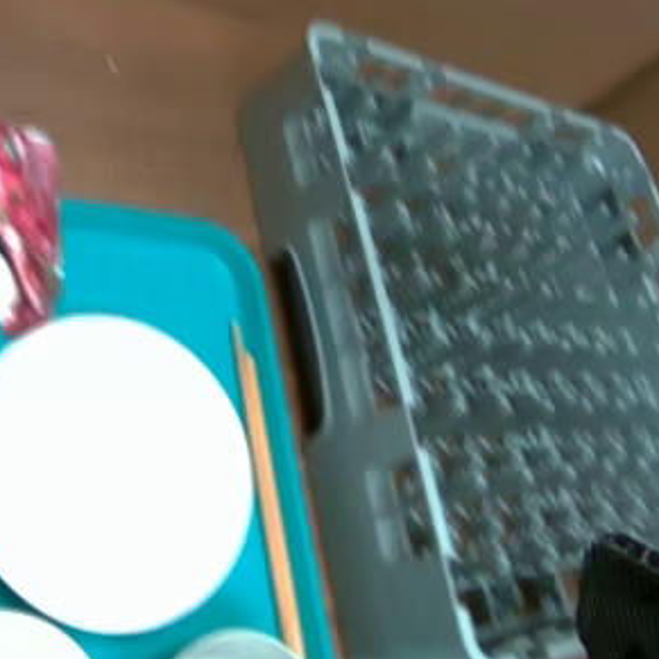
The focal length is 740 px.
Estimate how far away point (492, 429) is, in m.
0.643
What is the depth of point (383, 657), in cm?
47.8
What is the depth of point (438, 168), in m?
0.752
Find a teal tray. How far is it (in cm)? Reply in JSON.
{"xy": [161, 268], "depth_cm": 54.1}
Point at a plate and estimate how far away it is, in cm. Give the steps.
Position in the image: (105, 481)
Opposite edges: (33, 331), (176, 616)
Size in the image = √((176 - 33)² + (616 - 331)²) = 319 px
True size ≈ 19.0 cm
Distance from the camera = focal length × true size / size in the image = 740 × 19.0 / 319 = 44.1 cm
